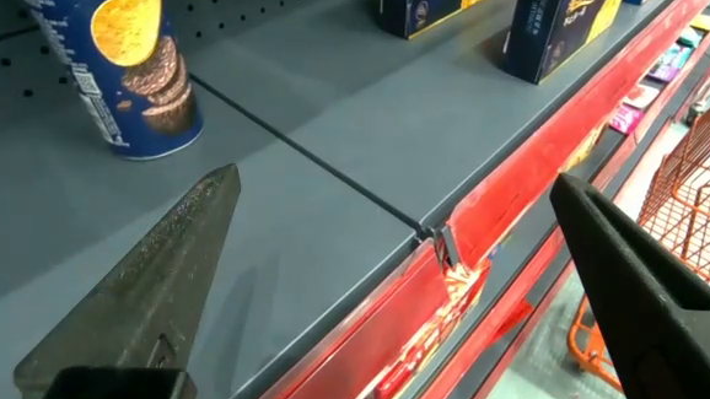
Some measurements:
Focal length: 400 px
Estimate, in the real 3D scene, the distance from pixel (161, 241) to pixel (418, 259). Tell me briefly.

Straight line: 16 cm.

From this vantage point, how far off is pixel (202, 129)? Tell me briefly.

29 cm or so.

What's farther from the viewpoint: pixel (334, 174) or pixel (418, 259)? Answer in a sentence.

Pixel (334, 174) is deeper.

